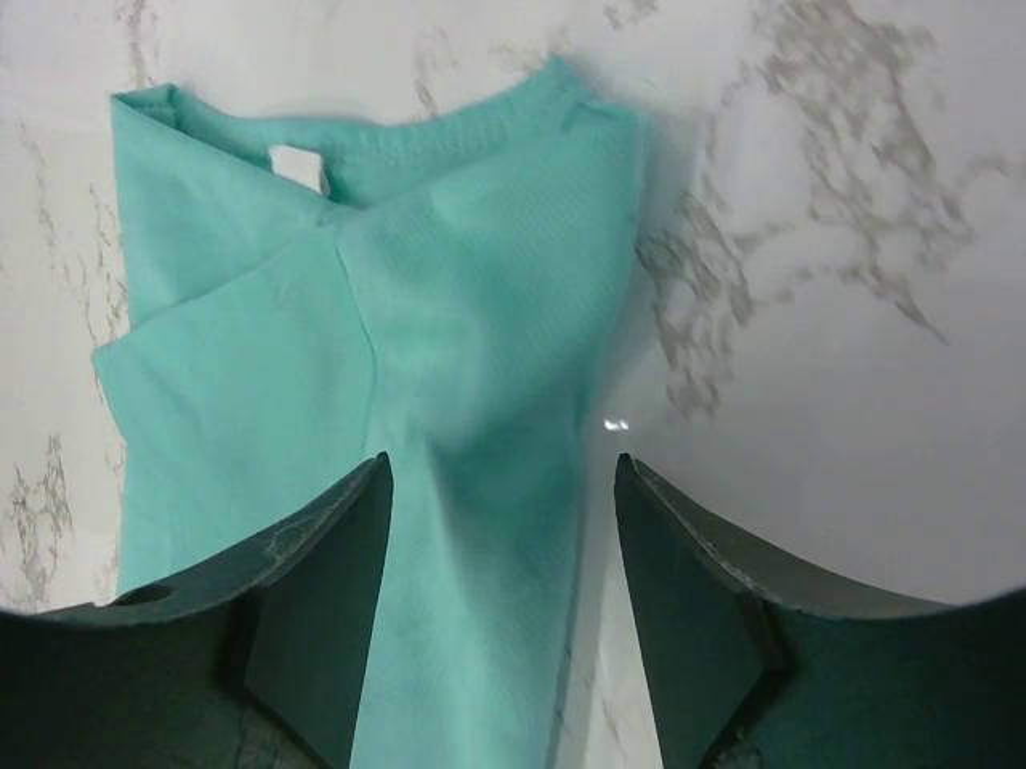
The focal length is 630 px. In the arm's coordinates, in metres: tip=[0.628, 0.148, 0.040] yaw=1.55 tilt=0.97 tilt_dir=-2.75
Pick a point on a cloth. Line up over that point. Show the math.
Cloth: pixel (419, 313)
Spot straight below the gripper: (516, 469)
Offset right in the image ≈ -0.024 m
Offset up in the image ≈ 0.039 m
Image right, in the arm's axes = (cos(yaw), sin(yaw)) = (cos(1.55), sin(1.55)) = (0.021, 1.000)
Image up, in the arm's axes = (-sin(yaw), cos(yaw)) = (-1.000, 0.021)
Move = offset right · image right + offset up · image up = -0.024 · (0.021, 1.000) + 0.039 · (-1.000, 0.021) = (-0.040, -0.023) m
Target = tip + move = (0.628, 0.148) + (-0.040, -0.023) = (0.588, 0.125) m
Length of the move = √((-0.040)² + (-0.023)²) = 0.046 m
Lined up before moving (within 0.02 m)? 0.046 ≥ 0.02, so no
